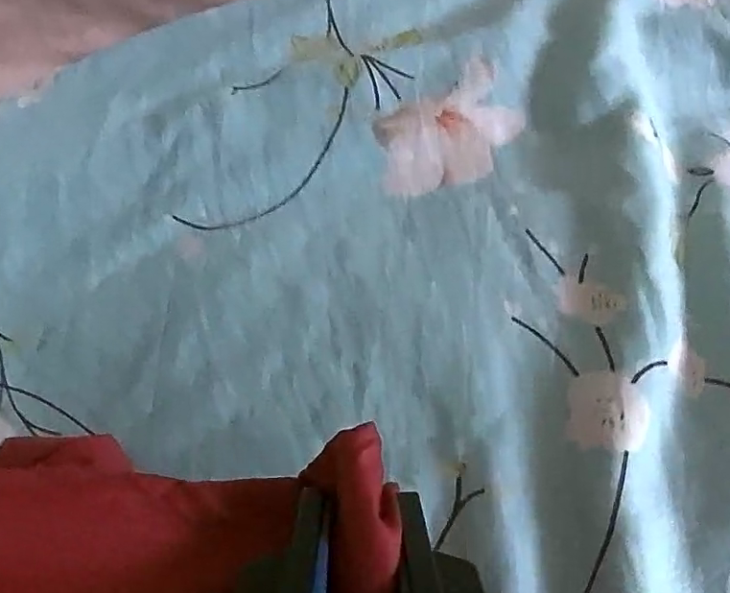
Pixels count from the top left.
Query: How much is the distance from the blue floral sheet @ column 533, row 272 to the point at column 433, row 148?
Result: Somewhere around 7.1 cm.
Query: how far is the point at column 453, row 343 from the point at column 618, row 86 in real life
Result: Around 13.8 cm, point to point.
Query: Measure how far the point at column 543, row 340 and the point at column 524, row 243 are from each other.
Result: They're about 4.1 cm apart.
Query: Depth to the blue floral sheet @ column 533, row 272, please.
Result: Close to 20.0 cm.
